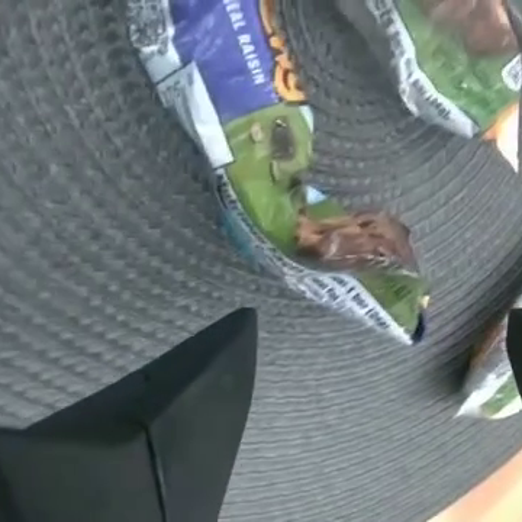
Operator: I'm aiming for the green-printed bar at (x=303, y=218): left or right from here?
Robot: Left.
